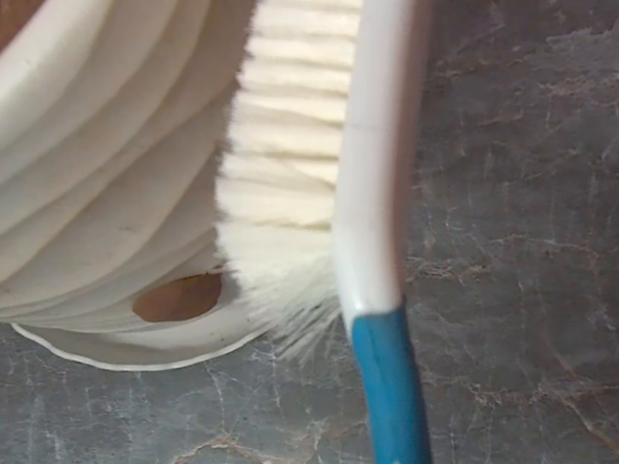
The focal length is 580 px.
distance from camera to pixel (406, 114) (millimetres):
89
pixel (408, 361) depth estimate (millimetres):
77
line length pixel (233, 406) to pixel (408, 361) (millimetres):
204
distance pixel (116, 162) to pixel (291, 202) (millimetres):
59
pixel (233, 406) depth (millimetres):
267
closer to camera (pixel (116, 162) vs pixel (291, 202)):
pixel (291, 202)
nearer of pixel (140, 136) and pixel (3, 86):
pixel (3, 86)
